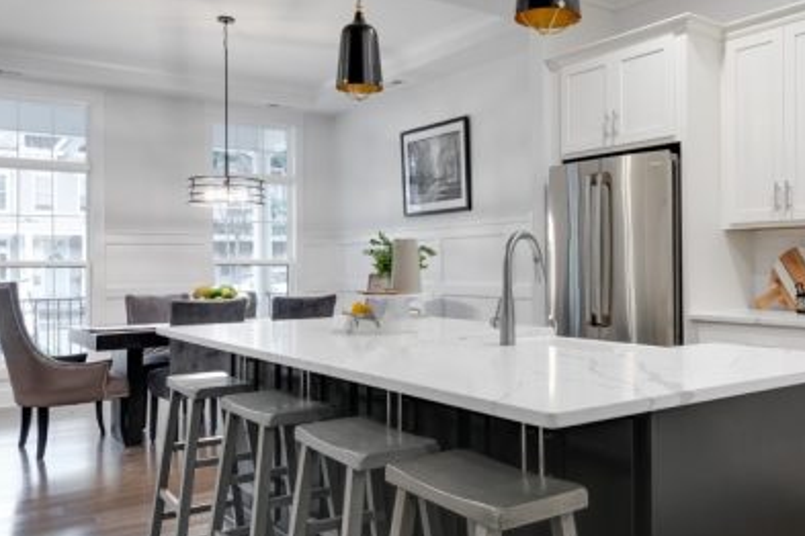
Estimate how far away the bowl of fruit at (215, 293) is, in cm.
528.7
